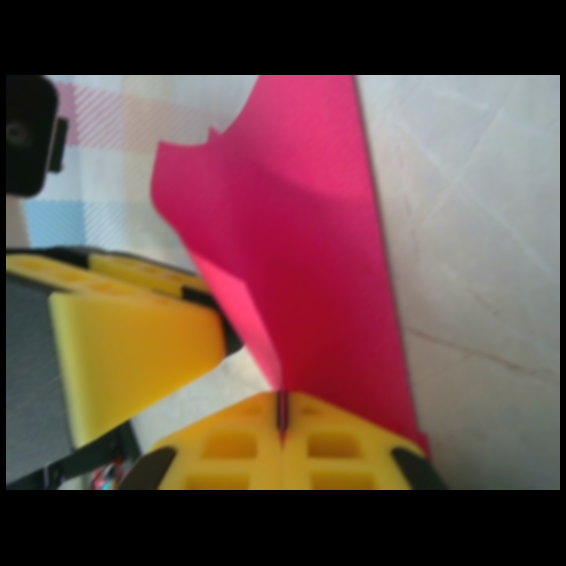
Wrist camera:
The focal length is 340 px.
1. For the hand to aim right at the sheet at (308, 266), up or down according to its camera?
Go up to aim at the sheet at (308, 266).
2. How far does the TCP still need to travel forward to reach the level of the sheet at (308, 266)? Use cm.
1.5 cm in the pointing direction.
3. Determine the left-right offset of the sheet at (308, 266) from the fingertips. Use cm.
About 0.6 cm to the right, I think.
